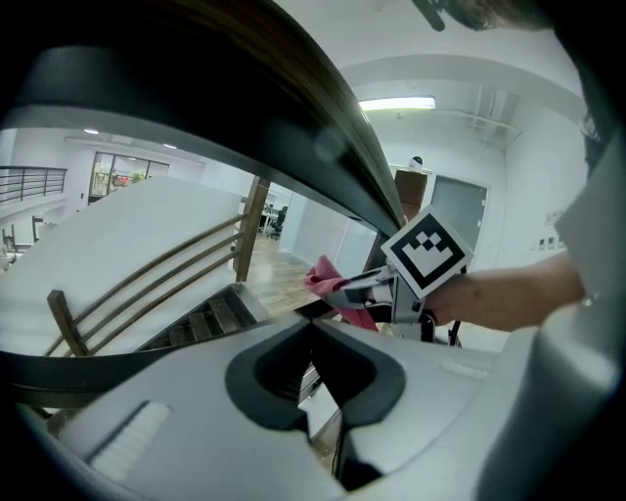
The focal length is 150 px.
Checking: how far is the spot at pixel (x=378, y=280) from the cloth near (x=331, y=287)? Use a full sentence.
A straight line from the spot at pixel (x=378, y=280) to the cloth near (x=331, y=287) would be 2.3 inches long.
How far off is the cloth near (x=331, y=287) from whoever took this picture? Use a full sentence.
Looking through the camera, the cloth near (x=331, y=287) is about 7.2 inches away.
quick q: the spot at pixel (x=378, y=280) under 4.1 inches from the cam?
Nope.
Please tell me whether the spot at pixel (x=219, y=253) or the spot at pixel (x=349, y=233) is farther from the camera. Use a full sentence.
In terms of distance to the camera, between the spot at pixel (x=219, y=253) and the spot at pixel (x=349, y=233) the larger belongs to the spot at pixel (x=349, y=233).
Is the spot at pixel (x=355, y=243) in front of the spot at pixel (x=410, y=279), as seen from the camera?
Nope.
How far is it from the spot at pixel (x=410, y=279) over to the spot at pixel (x=355, y=243)? Use a full sentence.
Measured in 3D, the distance from the spot at pixel (x=410, y=279) to the spot at pixel (x=355, y=243) is 96.3 inches.
How far is the spot at pixel (x=410, y=189) from where the picture was taken? Use a full sentence.
From the viewpoint of this photo, the spot at pixel (x=410, y=189) is 19.4 inches away.
Camera distance of the spot at pixel (x=365, y=242)? Use a full sentence.
The spot at pixel (x=365, y=242) is at a depth of 93.0 inches.
